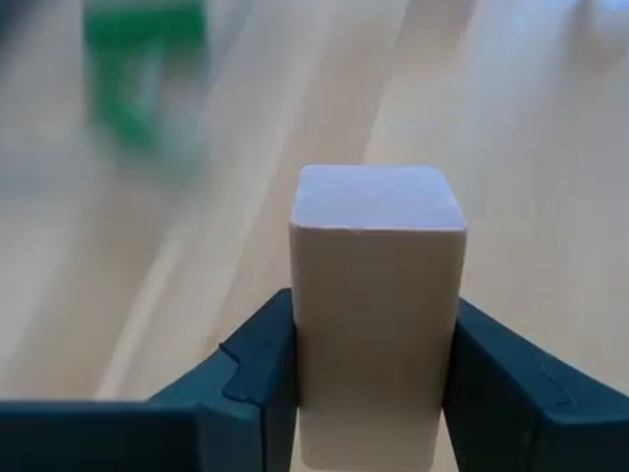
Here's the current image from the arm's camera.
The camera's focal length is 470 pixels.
Prompt: Range to the surface at column 618, row 335 in cm? Just the number.
Response: 27.6

Prompt: What depth does the camera see the surface at column 600, row 124 at in cm? Just the number.
Response: 32.1

Prompt: Camera-wise, the surface at column 8, row 25 or the surface at column 3, row 229, which is closer?
Response: surface at column 3, row 229

